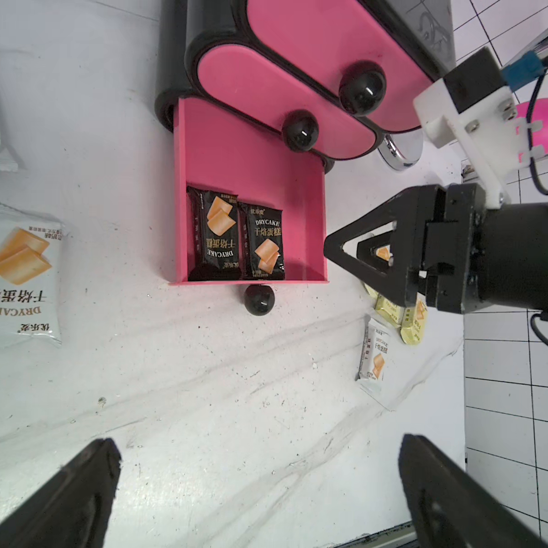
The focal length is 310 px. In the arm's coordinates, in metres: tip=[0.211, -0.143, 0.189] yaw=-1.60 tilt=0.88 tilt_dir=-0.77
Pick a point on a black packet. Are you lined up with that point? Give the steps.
Black packet: at (218, 265)
Spot straight below the gripper: (96, 373)
Offset right in the picture ≈ 0.090 m
Offset up in the picture ≈ 0.082 m
Picture right, in the arm's axes = (cos(yaw), sin(yaw)) = (cos(-1.60), sin(-1.60)) = (-0.029, -1.000)
Picture up, in the arm's axes = (-sin(yaw), cos(yaw)) = (1.000, -0.029)
Move = offset right × picture right + offset up × picture up = 0.090 × (-0.029, -1.000) + 0.082 × (1.000, -0.029) = (0.079, -0.092) m
Goal = tip + move = (0.211, -0.143) + (0.079, -0.092) = (0.290, -0.235) m
Distance to move = √(0.079² + (-0.092)²) = 0.121 m
Lined up (within 0.02 m)? 0.121 ≥ 0.02, so no
